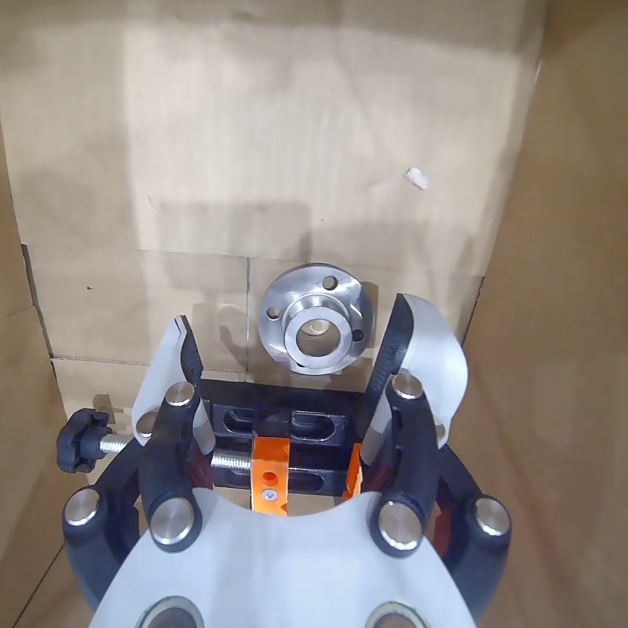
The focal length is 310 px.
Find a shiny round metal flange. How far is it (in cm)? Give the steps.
Location: (317, 313)
Opposite edges: (258, 319), (373, 319)
Size in pixels = 373 − 258 = 115 px
Actual size ≈ 5.4 cm
Depth = focal length × actual size ÷ size in pixels = 310 × 5.4 ÷ 115 = 14.6 cm
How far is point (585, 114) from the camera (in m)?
0.087
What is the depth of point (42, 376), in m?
0.160
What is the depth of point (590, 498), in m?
0.077
